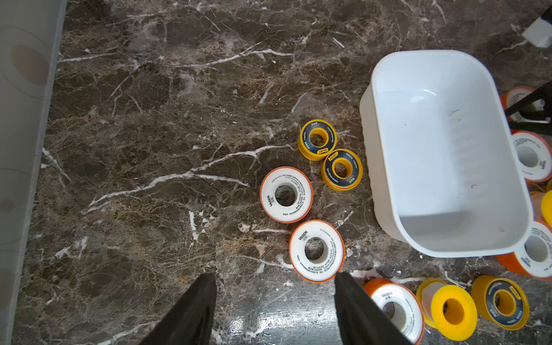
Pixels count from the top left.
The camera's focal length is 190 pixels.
Input: Which way should the gripper move sideways to bump into the white-and-orange spool seen at <386, 292>, left or right, from the camera's view?
Output: right
Input: If paint floods the photo upward from the bottom, does the yellow dark-centred spool seen at <319, 127> stay clear of it longer than the white-and-orange spool seen at <386, 292>?
Output: yes
Input: Measuring in pixels up from the bottom edge of the photo, is the white-and-orange spool seen at <386, 292> at a lesser height than the yellow dark-centred spool seen at <319, 127>?
Output: yes
